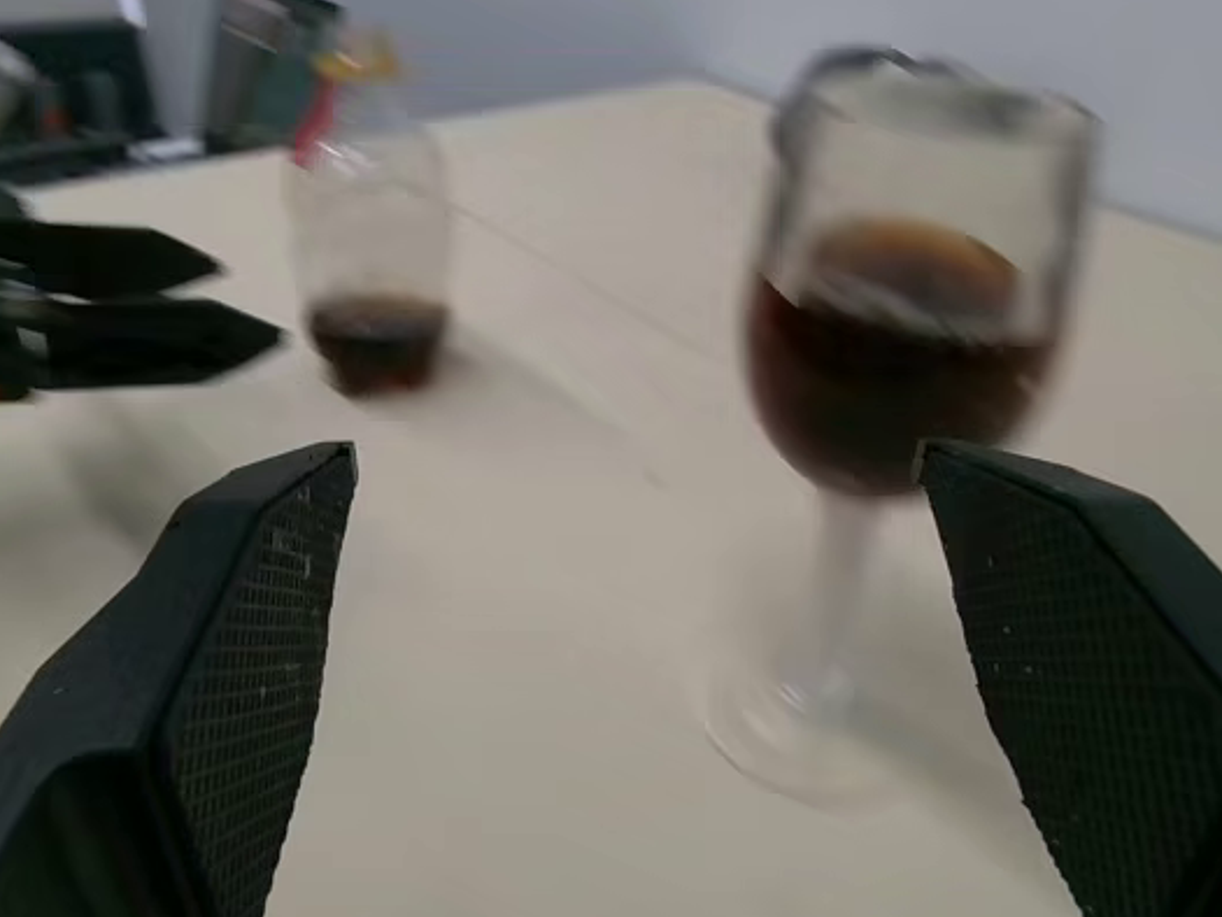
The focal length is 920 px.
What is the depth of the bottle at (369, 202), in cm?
38.2
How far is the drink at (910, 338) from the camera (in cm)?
18.4
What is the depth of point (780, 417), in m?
0.198
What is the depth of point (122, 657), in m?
0.061
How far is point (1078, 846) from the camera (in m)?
0.073
